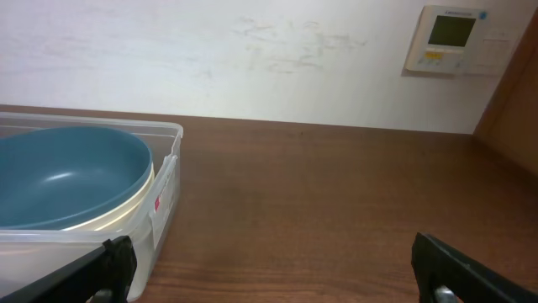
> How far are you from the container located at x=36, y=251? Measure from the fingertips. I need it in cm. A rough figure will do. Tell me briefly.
From the fingertips, the distance to the container located at x=36, y=251 comes to 19cm.
